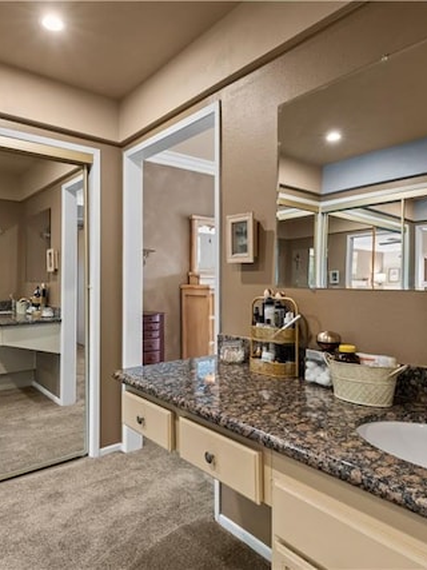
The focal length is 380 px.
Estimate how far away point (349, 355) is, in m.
1.415
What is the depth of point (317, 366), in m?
1.520
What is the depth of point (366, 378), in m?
1.263
